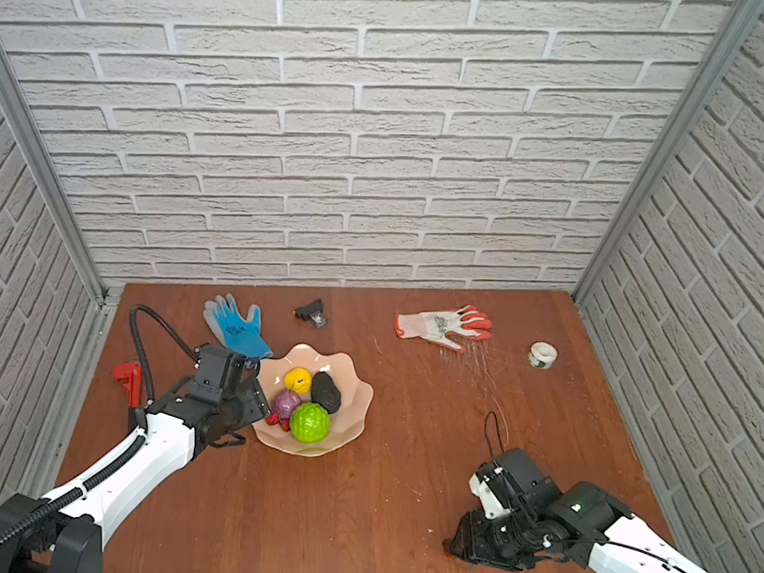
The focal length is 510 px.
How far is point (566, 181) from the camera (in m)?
1.062
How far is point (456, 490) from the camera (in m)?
0.925
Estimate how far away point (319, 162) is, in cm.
102.4
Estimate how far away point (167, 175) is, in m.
1.041
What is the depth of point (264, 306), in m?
1.210
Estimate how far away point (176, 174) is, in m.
1.039
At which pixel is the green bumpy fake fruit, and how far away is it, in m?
(310, 422), 0.923 m
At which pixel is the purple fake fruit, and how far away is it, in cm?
(286, 401), 98.1 cm
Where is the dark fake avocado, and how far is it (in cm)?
(324, 393), 98.8 cm
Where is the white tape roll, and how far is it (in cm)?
(541, 355), 110.6 cm
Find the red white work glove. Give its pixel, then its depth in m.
(444, 326), 1.181 m
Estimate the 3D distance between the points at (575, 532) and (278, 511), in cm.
49.7
